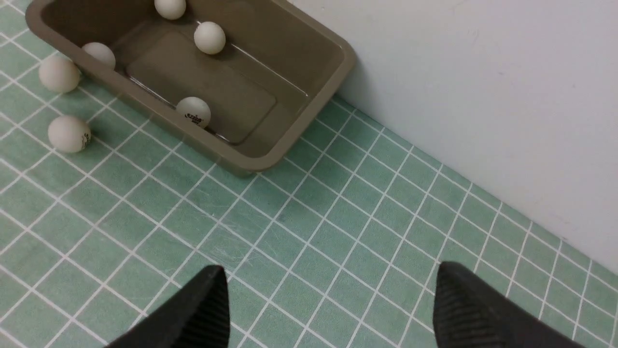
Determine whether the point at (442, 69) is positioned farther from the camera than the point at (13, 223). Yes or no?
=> yes
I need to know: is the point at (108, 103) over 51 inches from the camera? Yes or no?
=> no
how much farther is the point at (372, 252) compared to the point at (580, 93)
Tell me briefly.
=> Something like 2.9 inches.
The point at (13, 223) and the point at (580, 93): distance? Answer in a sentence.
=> It's about 23.1 inches.
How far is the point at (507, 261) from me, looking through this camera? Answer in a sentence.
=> It's about 22.5 inches away.
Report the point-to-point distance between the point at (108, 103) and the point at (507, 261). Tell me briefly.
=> approx 21.0 inches
